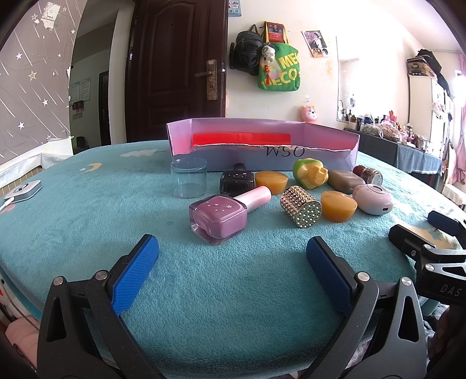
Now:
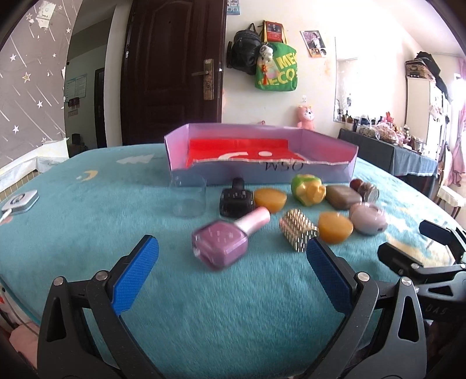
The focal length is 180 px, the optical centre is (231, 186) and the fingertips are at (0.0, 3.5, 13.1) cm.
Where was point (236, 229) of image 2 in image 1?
[235, 201]
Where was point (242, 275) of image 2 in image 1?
[240, 248]
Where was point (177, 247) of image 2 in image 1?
[175, 223]
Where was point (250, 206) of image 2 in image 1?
[251, 184]
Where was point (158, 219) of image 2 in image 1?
[158, 200]
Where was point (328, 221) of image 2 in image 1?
[331, 199]
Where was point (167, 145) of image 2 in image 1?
[170, 133]
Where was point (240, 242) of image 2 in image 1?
[239, 211]
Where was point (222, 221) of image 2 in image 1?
[221, 196]
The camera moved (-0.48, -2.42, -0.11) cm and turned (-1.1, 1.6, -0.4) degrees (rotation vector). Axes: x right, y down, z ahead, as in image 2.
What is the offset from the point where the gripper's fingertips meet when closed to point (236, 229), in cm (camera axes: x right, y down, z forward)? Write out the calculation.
Same point in image 1: (235, 201)
Lens distortion: small
Corrected for the turn = (235, 201) rotated by (1.1, -1.6, 0.4) degrees = (230, 198)
Shift in y = 198 - 229 = -31 px
Pixels from centre = 198 - 186 = 12 px
Depth = (focal length * move down - pixels from centre * move ahead) / shift = (180 * (-2.42) - 12 * (-0.11)) / (-31) = (-435.6 - (-1.32)) / (-31) = -434.28 / (-31) = 14.0 cm
Right of the camera = (x - centre x) * depth / focal length = (236 - 231) * 14.0 / 180 = 0.4 cm
Down from the camera = (y - centre y) * depth / focal length = (229 - 186) * 14.0 / 180 = 3.3 cm
From the fingertips = (right, down, depth) - fingertips = (0.4, 3.3, 14.0) - (0.0, 3.5, 13.1) = (0.4, -0.2, 0.9) cm
Between the fingers? maybe
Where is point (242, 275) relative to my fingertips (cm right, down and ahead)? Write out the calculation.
Same point in image 1: (240, 248)
Lens distortion: too large to triangulate
Estimated depth ~ 11.6 cm
Right of the camera ~ 0.8 cm
Down from the camera ~ 6.3 cm
From the fingertips = (right, down, depth) - fingertips = (0.8, 6.3, 11.6) - (0.0, 3.5, 13.1) = (0.8, 2.8, -1.5) cm
Between the fingers? no
